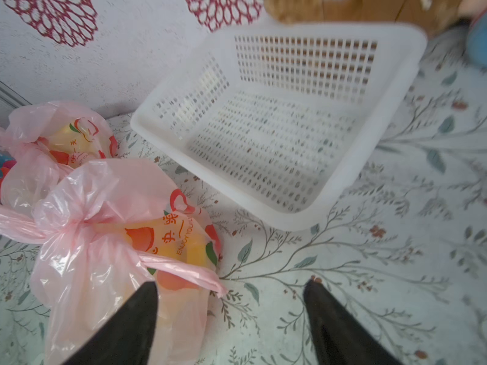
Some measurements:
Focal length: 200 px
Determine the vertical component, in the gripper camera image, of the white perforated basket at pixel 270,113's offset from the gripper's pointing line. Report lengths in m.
0.018 m up.
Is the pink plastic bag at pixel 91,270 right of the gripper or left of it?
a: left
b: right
a
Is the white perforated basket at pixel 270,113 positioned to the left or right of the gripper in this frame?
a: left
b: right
b
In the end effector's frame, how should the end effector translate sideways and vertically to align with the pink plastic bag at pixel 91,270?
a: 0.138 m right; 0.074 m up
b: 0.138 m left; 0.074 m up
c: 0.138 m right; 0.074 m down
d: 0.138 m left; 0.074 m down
d
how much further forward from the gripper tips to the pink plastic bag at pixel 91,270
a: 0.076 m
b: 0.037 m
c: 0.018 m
a
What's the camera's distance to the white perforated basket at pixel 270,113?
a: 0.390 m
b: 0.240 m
a
